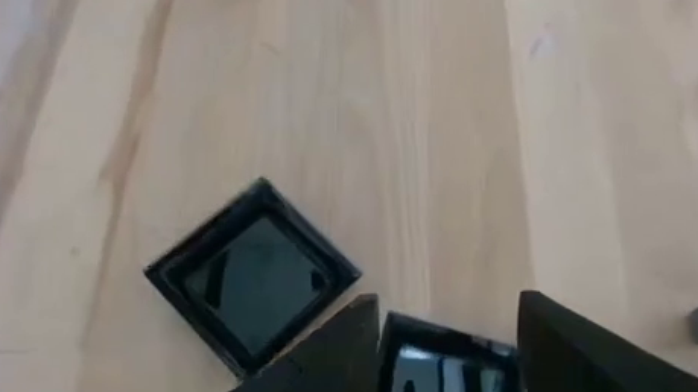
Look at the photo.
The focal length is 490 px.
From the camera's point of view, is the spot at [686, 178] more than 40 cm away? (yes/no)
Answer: no
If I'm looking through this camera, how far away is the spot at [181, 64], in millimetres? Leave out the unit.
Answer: 267
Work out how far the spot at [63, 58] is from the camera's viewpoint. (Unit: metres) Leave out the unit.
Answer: 0.267
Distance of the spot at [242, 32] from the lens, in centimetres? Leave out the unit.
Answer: 27.8
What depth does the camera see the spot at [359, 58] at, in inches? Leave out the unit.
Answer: 10.7
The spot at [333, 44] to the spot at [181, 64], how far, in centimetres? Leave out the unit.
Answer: 7.9
